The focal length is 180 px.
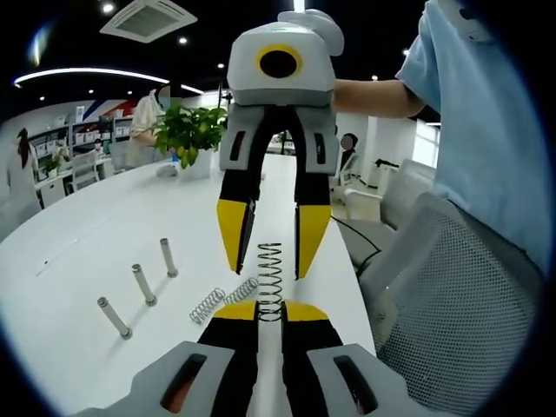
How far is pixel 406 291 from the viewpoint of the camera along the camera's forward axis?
0.179 meters

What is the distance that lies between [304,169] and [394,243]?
0.187 metres

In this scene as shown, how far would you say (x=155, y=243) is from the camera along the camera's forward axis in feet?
0.930

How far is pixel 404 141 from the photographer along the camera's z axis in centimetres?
345.1

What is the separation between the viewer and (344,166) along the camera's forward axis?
2390 mm

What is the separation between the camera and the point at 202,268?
0.809ft

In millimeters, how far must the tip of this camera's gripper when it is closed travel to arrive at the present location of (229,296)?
103

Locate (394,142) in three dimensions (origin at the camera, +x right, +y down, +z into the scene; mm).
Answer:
(3016, -1845, 3544)

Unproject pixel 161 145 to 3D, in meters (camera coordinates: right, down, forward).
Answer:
(-0.459, -0.291, 0.611)

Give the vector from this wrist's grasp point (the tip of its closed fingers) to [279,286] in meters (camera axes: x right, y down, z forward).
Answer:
(0.004, 0.031, 0.108)

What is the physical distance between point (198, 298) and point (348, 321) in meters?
0.183

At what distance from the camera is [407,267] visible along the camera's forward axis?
0.627 ft

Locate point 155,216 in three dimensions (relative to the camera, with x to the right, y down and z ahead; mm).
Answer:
(-285, 1, 378)

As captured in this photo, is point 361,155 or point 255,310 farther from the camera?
point 361,155

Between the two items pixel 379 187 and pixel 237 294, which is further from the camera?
pixel 379 187

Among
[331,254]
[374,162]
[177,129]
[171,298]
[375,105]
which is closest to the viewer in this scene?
[171,298]

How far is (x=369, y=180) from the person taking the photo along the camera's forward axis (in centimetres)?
395.8

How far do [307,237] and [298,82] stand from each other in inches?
4.08

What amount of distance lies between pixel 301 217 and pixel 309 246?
0.018 metres

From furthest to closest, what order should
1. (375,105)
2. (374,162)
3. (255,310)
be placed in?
(374,162) → (375,105) → (255,310)

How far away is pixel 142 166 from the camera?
1.108 m

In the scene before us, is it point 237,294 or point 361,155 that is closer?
point 237,294

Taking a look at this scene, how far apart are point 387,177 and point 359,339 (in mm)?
3768

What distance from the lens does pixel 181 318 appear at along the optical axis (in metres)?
0.164

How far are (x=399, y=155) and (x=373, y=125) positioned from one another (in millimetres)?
997

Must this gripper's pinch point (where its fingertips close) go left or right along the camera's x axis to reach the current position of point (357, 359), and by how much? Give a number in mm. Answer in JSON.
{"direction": "right", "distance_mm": 28}

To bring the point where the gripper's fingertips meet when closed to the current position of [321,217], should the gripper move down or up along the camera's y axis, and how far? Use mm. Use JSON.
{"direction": "up", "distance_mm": 58}
